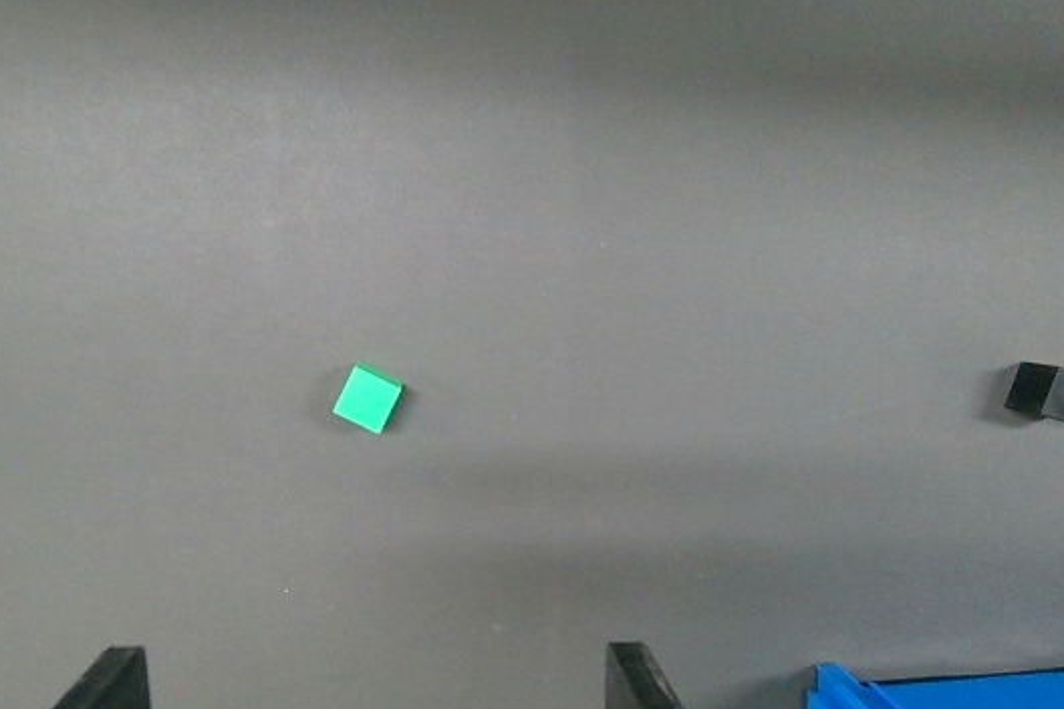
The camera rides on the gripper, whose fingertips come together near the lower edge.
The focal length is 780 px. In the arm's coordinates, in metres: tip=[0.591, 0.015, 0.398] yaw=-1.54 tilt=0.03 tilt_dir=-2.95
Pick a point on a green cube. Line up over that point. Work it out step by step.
Green cube: pixel (367, 399)
Going straight down, the gripper lands at: (413, 423)
Gap right in the picture ~ -0.031 m
Gap up in the picture ~ 0.019 m
Picture right, in the arm's axes = (cos(yaw), sin(yaw)) = (cos(-1.54), sin(-1.54)) = (0.031, -1.000)
Picture up, in the arm's axes = (-sin(yaw), cos(yaw)) = (1.000, 0.031)
Move = gap right * picture right + gap up * picture up = -0.031 * (0.031, -1.000) + 0.019 * (1.000, 0.031) = (0.018, 0.032) m
Target = tip + move = (0.591, 0.015) + (0.018, 0.032) = (0.609, 0.047) m
Distance to move = sqrt(0.018**2 + 0.032**2) = 0.037 m
Lined up before the move (within 0.02 m)? 0.037 >= 0.02, so no
